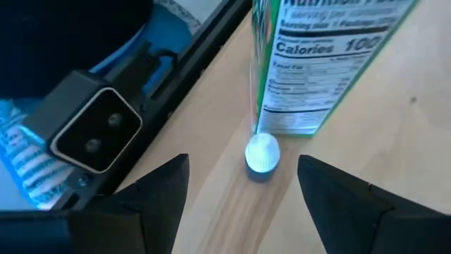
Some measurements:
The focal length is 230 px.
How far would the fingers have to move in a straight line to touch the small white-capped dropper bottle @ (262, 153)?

13mm

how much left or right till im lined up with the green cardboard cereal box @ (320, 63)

Right: 26mm

